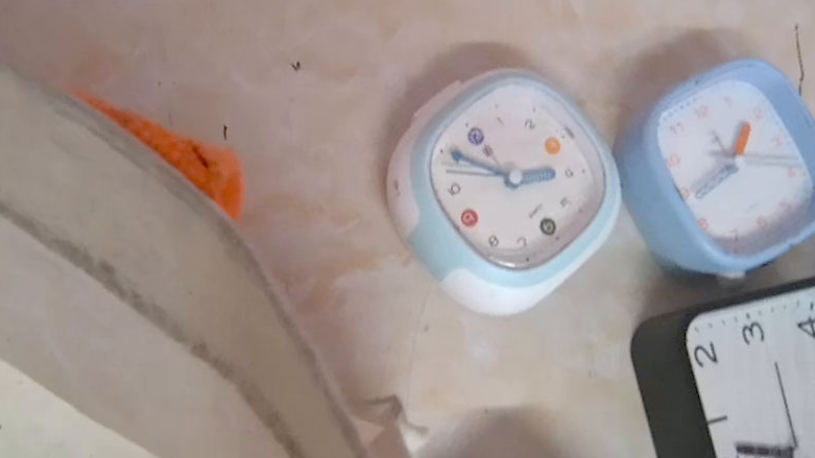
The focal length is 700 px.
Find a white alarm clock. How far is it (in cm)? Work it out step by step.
Location: (501, 173)
Opposite edges: (429, 103), (573, 270)
Span in pixels = sqrt((573 - 429)^2 + (270 - 103)^2) = 221 px
Physical span: about 9.7 cm
Depth = focal length * physical span / span in pixels = 700 * 9.7 / 221 = 30.7 cm
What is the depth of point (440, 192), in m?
0.32
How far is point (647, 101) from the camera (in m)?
0.38
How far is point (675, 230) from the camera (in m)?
0.34
